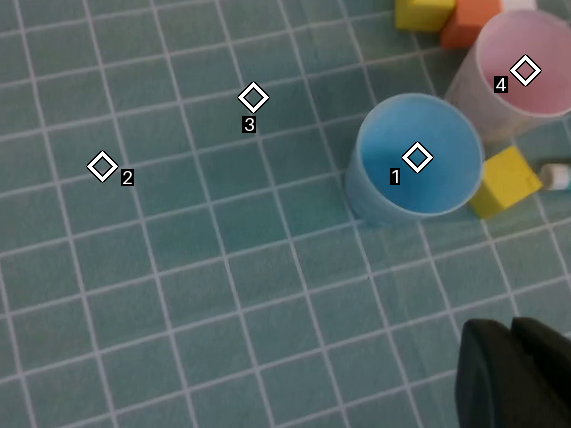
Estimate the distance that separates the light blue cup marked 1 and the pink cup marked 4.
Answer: Approximately 0.094 m.
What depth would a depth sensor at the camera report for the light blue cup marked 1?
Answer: 0.400 m.
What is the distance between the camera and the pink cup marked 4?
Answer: 0.394 m, roughly.
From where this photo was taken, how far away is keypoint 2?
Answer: Somewhere near 0.401 m.
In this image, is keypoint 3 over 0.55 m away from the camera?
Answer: no
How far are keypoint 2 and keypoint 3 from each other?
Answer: I'd say 0.121 m.
